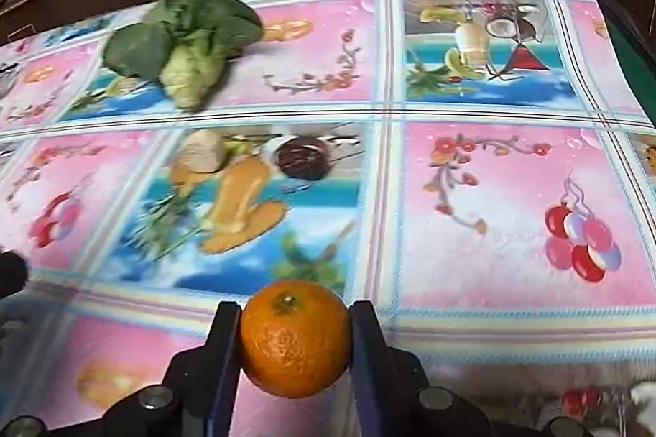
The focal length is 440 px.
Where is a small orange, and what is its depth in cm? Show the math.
Position in the image: (294, 325)
Edges: (295, 279), (295, 397)
Apparent size = 397 − 279 = 118 px
Real size ≈ 3.1 cm
Distance from the camera = focal length × real size / apparent size = 440 × 3.1 / 118 = 11.6 cm
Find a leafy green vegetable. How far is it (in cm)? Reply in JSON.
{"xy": [139, 49], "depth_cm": 30.2}
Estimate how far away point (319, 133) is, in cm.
25.2
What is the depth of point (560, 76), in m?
0.257
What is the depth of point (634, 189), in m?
0.179
